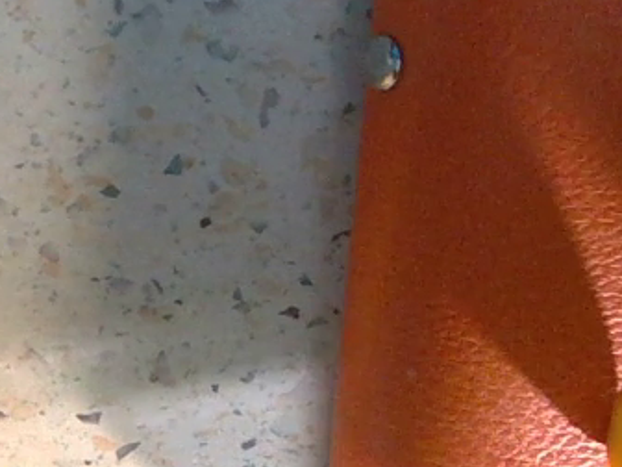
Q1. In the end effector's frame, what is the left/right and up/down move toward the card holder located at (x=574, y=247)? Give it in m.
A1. Right by 0.039 metres, up by 0.023 metres.

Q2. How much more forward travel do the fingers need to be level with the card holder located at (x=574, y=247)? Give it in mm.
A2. 6 millimetres.

